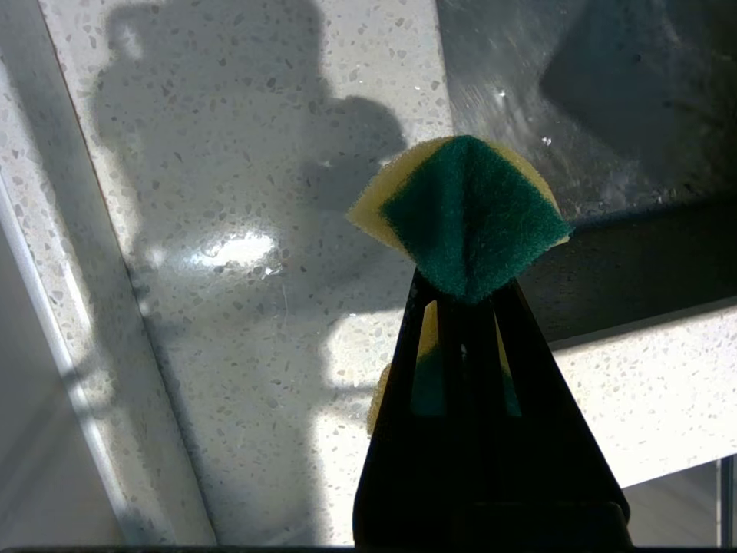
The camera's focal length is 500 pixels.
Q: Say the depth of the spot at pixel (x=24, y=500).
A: 160 mm
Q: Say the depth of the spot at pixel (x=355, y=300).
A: 241 mm
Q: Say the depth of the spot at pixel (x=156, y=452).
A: 216 mm
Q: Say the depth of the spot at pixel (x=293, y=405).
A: 251 mm
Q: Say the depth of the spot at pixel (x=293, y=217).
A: 230 mm
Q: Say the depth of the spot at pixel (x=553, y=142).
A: 450 mm
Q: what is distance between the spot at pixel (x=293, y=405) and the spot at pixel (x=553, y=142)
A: 345 mm
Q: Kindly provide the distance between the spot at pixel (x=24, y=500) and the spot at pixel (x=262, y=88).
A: 169 mm
